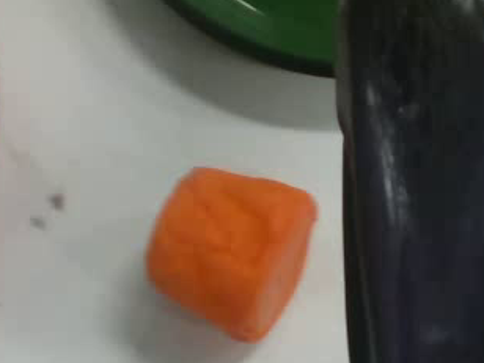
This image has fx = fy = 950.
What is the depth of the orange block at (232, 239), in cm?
33.4
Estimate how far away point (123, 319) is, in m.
0.38
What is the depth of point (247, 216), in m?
0.33
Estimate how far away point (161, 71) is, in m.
0.41
